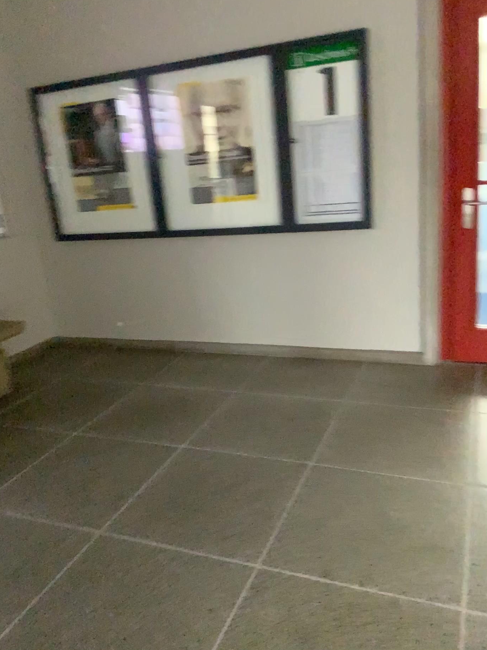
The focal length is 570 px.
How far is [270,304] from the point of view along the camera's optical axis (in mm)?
3952

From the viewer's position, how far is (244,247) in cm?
392

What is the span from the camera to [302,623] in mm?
1745

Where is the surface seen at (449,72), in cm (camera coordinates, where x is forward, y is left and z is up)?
(314, -115, 141)

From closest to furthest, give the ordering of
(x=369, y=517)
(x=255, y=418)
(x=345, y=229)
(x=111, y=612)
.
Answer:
1. (x=111, y=612)
2. (x=369, y=517)
3. (x=255, y=418)
4. (x=345, y=229)

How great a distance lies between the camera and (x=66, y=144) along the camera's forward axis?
13.7ft

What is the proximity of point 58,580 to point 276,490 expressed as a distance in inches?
36.2

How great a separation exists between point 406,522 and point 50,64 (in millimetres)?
3763

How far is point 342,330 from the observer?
381 cm

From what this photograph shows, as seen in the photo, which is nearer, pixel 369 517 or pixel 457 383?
pixel 369 517

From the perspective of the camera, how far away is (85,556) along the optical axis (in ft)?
6.97

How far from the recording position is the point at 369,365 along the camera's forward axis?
369 centimetres

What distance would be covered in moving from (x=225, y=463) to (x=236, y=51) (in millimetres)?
2517

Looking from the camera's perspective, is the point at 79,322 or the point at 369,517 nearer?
the point at 369,517

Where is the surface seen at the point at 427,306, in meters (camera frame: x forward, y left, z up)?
(3.57, -1.16, 0.11)

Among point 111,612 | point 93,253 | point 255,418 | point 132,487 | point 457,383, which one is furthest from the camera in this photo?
point 93,253

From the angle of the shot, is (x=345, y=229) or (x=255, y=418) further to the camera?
(x=345, y=229)

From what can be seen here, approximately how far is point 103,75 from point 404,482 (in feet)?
10.5

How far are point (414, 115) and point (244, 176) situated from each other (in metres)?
1.13

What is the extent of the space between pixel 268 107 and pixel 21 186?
2037 mm

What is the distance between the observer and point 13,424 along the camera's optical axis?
331 cm

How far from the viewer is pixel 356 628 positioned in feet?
5.60

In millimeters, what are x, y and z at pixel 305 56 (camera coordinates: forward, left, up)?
(3351, -371, 1598)
